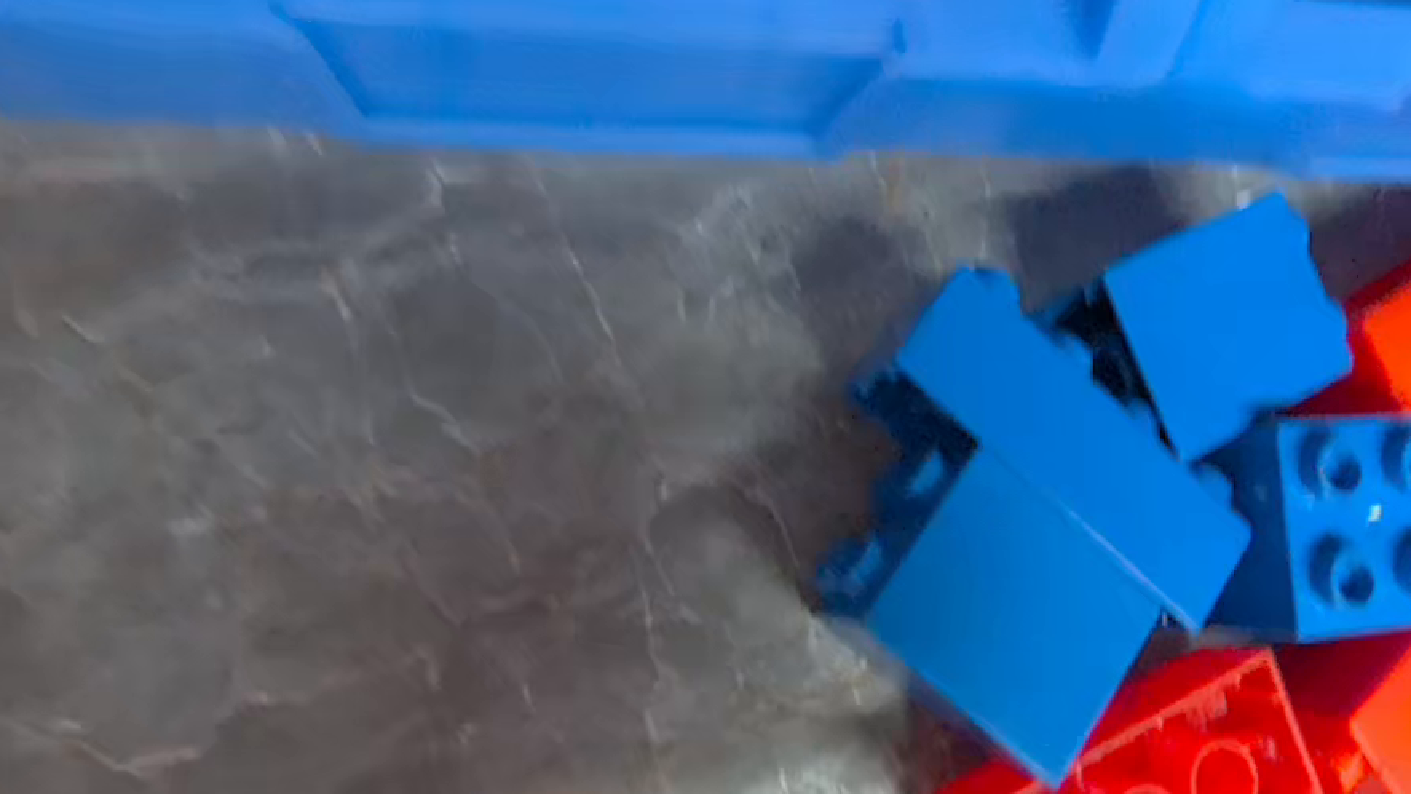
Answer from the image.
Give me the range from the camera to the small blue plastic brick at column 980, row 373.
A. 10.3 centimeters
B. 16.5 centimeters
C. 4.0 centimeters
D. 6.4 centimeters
B. 16.5 centimeters
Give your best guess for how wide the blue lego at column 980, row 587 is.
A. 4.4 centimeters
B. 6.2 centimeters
A. 4.4 centimeters
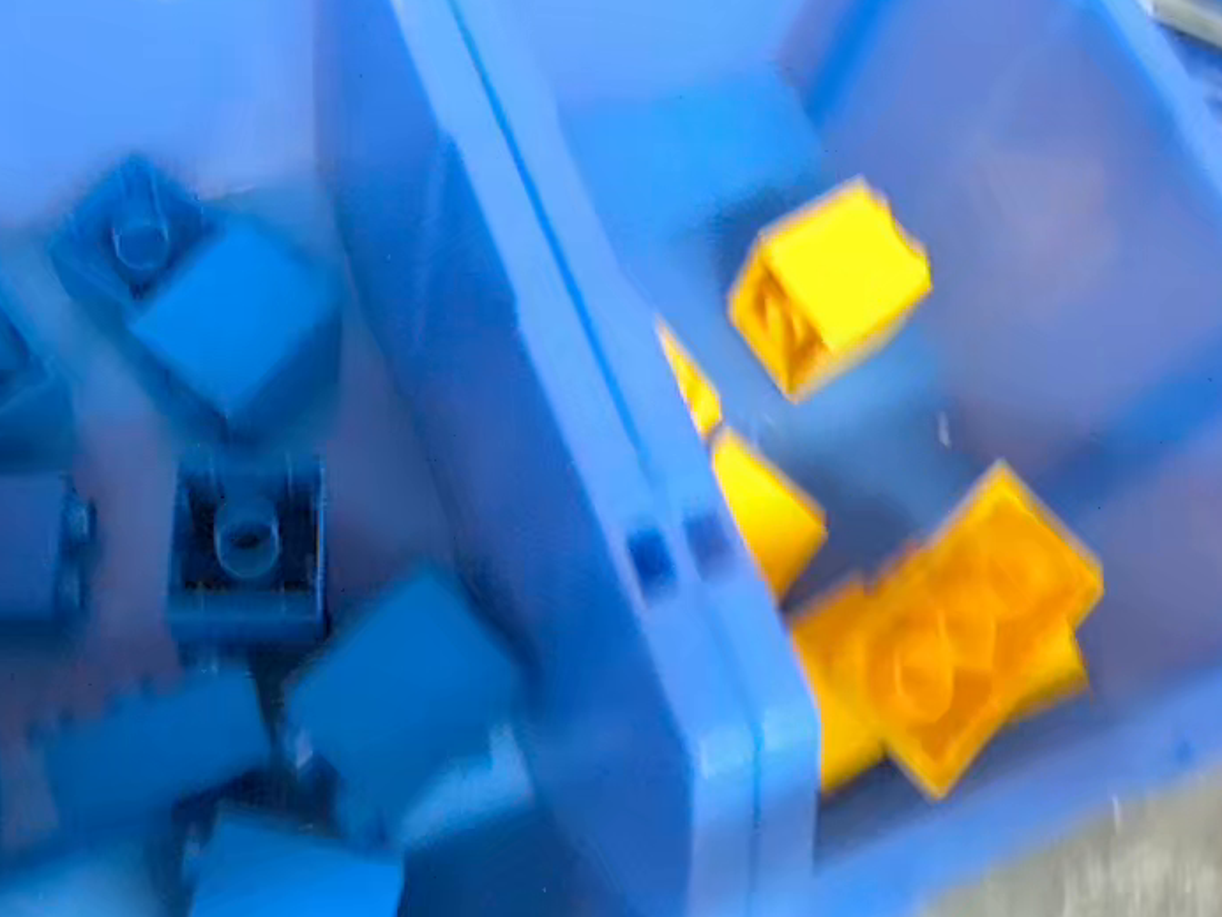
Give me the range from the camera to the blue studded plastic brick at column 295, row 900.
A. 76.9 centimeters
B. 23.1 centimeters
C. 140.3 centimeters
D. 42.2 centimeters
B. 23.1 centimeters
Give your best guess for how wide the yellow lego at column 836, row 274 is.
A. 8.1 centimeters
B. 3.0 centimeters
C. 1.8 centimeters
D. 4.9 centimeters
D. 4.9 centimeters
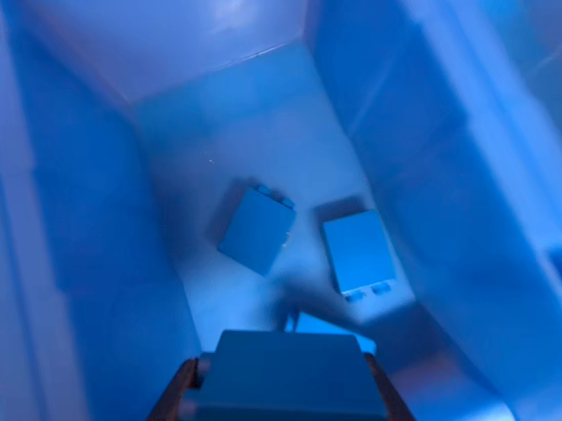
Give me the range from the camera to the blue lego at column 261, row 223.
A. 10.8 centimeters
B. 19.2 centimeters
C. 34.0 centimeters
B. 19.2 centimeters
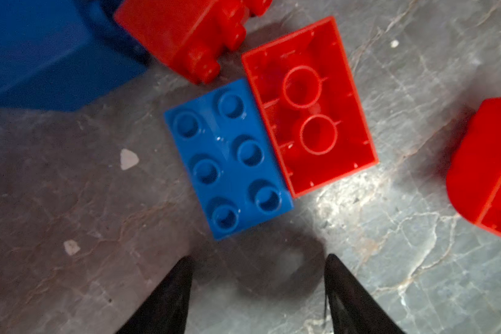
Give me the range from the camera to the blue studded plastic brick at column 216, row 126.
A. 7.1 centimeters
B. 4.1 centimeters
A. 7.1 centimeters
